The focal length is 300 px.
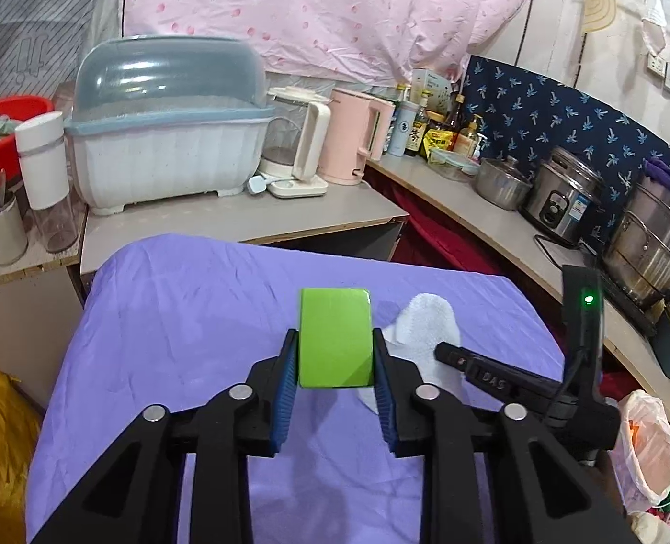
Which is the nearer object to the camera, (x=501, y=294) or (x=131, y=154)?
(x=131, y=154)

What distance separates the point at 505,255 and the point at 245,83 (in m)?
0.630

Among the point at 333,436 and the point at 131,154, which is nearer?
the point at 333,436

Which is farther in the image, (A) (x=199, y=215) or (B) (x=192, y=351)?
(A) (x=199, y=215)

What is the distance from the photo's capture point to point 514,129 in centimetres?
91.9

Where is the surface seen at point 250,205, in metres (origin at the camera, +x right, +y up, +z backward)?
(-0.164, 0.127, -0.544)

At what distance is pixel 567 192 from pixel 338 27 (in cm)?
79.2

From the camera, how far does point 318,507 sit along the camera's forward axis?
169mm

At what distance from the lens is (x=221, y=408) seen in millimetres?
65

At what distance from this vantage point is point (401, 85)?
0.923 m

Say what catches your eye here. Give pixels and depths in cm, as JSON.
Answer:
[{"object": "purple-covered desk", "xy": [188, 322], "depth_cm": 27.1}, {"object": "green carton", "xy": [335, 337], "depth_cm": 10.5}]

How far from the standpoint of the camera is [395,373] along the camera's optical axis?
86 millimetres

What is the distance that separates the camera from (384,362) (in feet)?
0.302

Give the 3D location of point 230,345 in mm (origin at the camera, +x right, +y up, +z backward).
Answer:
(-101, -72, -267)

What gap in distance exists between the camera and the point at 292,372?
0.095 meters

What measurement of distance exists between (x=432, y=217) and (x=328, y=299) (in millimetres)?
661

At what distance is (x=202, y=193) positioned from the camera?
0.536 m

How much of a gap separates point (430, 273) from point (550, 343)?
0.836 ft
